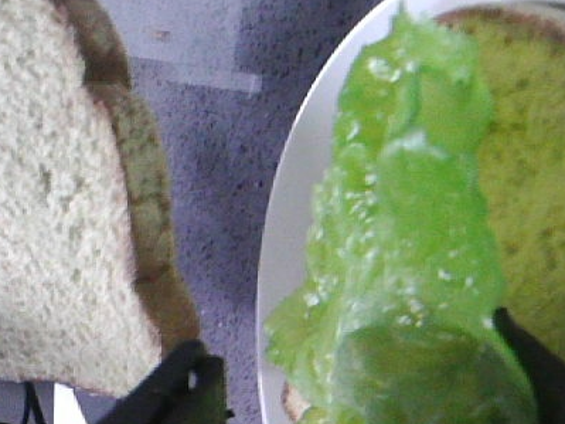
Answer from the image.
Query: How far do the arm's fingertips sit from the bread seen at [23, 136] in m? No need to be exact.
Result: about 0.14 m
